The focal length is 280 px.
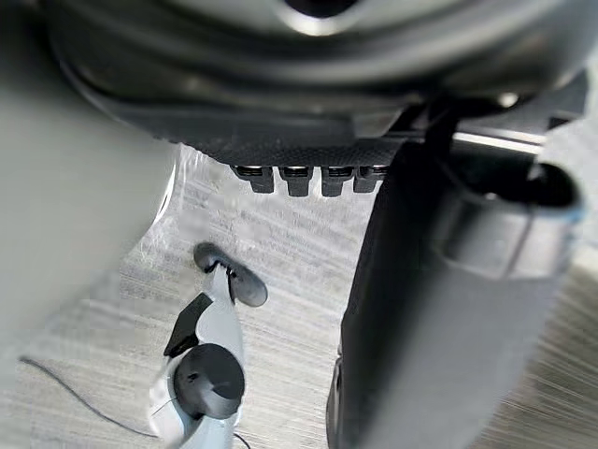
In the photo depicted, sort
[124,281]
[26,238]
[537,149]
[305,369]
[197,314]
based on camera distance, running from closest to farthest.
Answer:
[537,149], [26,238], [197,314], [124,281], [305,369]

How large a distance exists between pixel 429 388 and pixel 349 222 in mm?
591

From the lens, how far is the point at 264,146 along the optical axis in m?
0.060

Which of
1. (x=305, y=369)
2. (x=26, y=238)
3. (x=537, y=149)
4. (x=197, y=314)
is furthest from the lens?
(x=305, y=369)

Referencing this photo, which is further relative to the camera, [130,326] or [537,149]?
[130,326]

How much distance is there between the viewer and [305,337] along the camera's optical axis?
2.322 ft

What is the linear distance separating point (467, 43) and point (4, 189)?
15.4cm

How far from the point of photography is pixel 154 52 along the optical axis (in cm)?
3.8

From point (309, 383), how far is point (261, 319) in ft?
0.822

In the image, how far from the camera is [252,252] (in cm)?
61.1

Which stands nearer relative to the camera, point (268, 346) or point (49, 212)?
point (49, 212)

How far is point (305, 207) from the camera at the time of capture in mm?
603

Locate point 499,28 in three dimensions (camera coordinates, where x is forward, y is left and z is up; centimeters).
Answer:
(3.3, -2.2, 2.5)

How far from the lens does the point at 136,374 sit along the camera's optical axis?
0.631 m

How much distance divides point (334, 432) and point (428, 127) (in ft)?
0.278

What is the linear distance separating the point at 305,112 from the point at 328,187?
85mm

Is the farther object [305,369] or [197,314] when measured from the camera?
[305,369]

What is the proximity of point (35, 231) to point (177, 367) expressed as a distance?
22.9 cm

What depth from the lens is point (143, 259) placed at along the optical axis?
56.4 cm

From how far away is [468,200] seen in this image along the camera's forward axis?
0.118 feet

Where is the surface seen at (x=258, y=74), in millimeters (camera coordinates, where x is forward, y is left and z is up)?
(39, 8, 23)

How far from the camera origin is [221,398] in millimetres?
300

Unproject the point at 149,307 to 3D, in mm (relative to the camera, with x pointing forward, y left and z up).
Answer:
(588, 342, -145)
